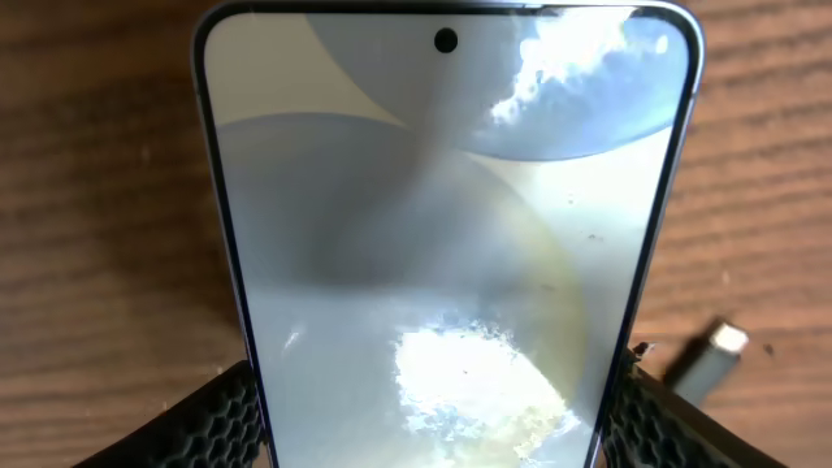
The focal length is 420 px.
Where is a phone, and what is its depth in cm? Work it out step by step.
Location: (446, 138)
Edge pixels: (226, 235), (656, 234)
Size in the image = sqrt((656 - 226)**2 + (235 - 234)**2) = 430 px
Physical size ~ 7.5 cm
Depth = focal length * physical size / size in the image = 420 * 7.5 / 430 = 7.3 cm
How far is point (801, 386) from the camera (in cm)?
14.2
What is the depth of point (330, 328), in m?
0.082
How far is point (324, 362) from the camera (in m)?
0.085
